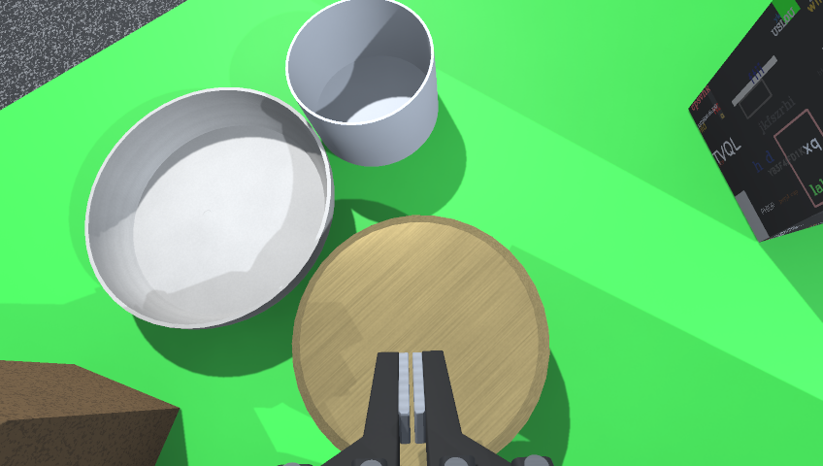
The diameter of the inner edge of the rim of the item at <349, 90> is 6 centimetres.
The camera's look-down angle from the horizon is 72°.
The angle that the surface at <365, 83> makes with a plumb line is 90°.
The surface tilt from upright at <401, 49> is 2°.
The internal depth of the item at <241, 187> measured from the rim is 2 centimetres.
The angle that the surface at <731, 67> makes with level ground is 90°.
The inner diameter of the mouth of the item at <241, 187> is 10 centimetres.
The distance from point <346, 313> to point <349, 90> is 11 centimetres.
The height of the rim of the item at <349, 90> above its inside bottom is 4 centimetres.
